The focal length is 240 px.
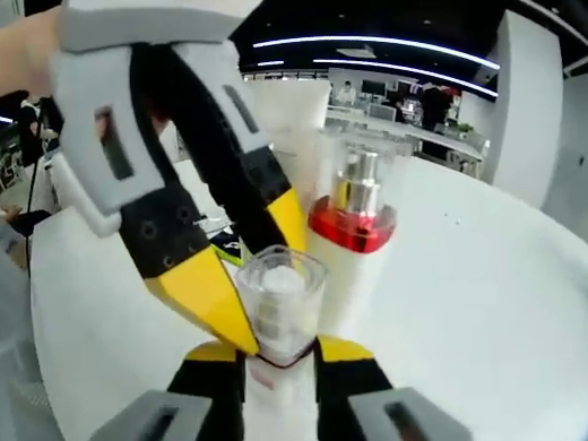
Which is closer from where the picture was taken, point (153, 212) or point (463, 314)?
point (153, 212)

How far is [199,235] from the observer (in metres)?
0.07

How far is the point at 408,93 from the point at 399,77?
49.24 inches

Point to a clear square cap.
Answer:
(282,297)

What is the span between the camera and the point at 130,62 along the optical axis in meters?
0.06

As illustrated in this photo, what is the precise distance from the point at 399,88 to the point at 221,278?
5.12 meters

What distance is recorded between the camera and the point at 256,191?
0.09m

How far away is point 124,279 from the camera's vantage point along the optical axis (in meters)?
0.22

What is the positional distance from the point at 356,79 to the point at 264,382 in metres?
5.97

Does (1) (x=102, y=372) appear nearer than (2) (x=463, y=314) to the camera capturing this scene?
Yes

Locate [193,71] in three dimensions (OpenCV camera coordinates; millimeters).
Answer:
(-40, -63, 78)

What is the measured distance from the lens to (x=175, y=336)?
169 millimetres

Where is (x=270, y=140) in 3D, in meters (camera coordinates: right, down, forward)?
(-0.011, -0.040, 0.114)

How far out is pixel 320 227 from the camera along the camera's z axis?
0.11 meters

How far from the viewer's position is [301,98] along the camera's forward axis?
0.10 m

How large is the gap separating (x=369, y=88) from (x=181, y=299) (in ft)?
19.19

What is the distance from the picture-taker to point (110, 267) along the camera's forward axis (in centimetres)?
22.9

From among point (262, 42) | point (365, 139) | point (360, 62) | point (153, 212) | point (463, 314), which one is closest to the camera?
point (153, 212)

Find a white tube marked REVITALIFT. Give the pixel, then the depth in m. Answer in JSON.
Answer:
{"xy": [286, 121], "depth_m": 0.107}
